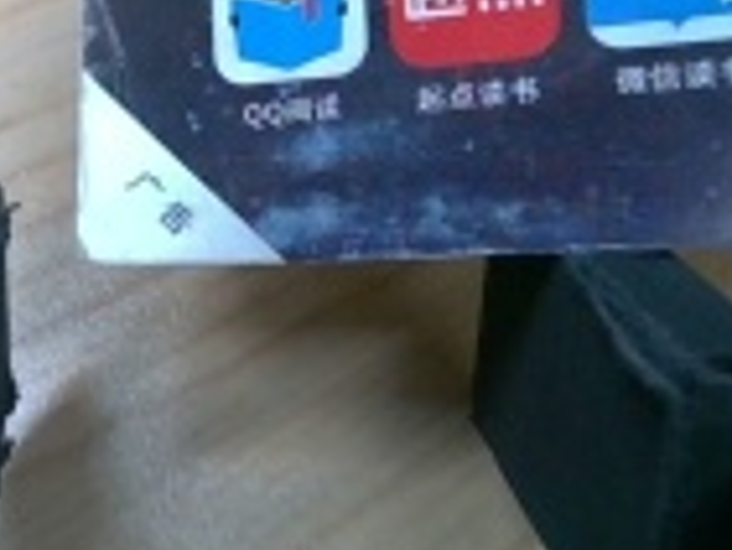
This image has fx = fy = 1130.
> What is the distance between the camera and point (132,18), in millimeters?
About 83 millimeters from the camera.
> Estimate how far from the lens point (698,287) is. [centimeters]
I'd estimate 8.3 centimeters.
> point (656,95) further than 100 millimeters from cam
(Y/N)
N
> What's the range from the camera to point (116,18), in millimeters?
About 83 millimeters.
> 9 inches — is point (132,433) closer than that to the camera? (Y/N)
Y
